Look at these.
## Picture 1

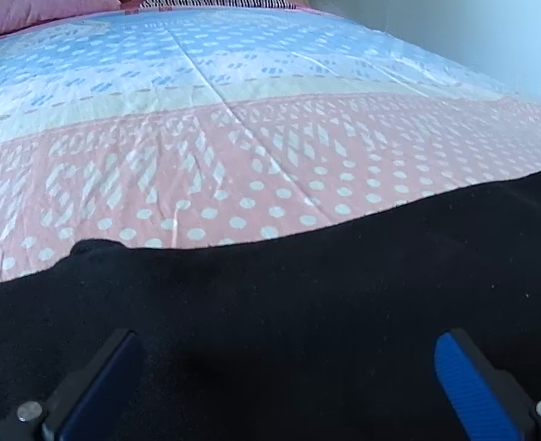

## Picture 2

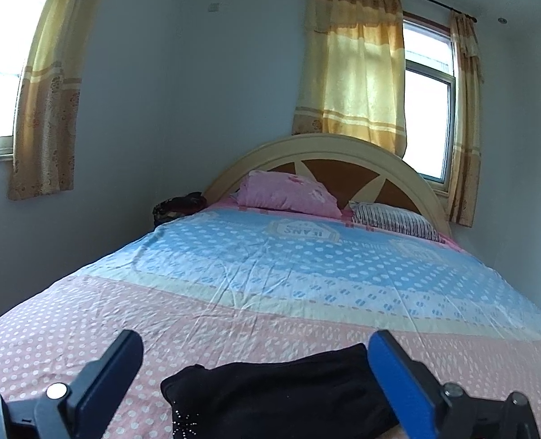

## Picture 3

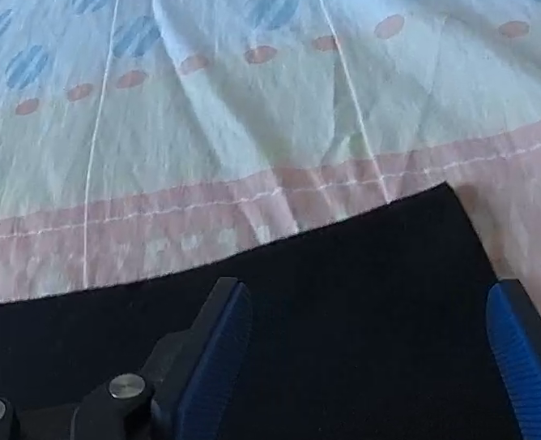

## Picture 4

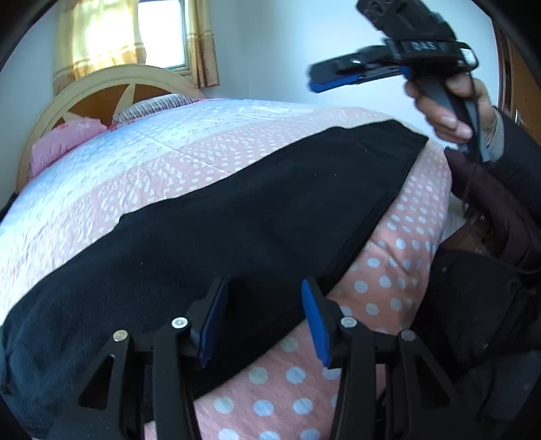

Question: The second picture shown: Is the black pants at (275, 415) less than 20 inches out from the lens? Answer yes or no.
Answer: Yes.

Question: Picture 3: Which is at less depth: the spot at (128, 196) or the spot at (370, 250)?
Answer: I'd say the spot at (370, 250).

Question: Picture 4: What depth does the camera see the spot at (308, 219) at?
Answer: Its depth is about 6.7 inches.

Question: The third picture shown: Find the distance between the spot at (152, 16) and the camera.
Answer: It's about 9.9 inches away.

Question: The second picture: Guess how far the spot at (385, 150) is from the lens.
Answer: Roughly 72.7 inches.

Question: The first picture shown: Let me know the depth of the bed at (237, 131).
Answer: 12.2 inches.

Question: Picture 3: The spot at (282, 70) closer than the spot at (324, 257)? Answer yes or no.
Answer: No.

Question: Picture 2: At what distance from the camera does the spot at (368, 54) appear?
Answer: I'd estimate 69.7 inches.

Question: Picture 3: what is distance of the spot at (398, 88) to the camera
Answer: Roughly 7.7 inches.

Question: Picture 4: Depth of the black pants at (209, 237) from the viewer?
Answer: I'd say 5.9 inches.

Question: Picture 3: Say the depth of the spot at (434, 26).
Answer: Approximately 8.3 inches.

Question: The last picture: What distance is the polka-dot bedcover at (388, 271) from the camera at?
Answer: It's roughly 5.3 inches from the lens.

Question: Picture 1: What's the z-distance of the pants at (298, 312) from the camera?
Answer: It's about 5.7 inches away.

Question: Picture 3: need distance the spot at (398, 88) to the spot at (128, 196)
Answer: The distance is about 4.7 inches.

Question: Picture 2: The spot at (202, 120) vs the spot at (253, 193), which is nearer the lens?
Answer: That's the spot at (253, 193).

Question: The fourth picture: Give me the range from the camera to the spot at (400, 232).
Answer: It's 6.4 inches away.

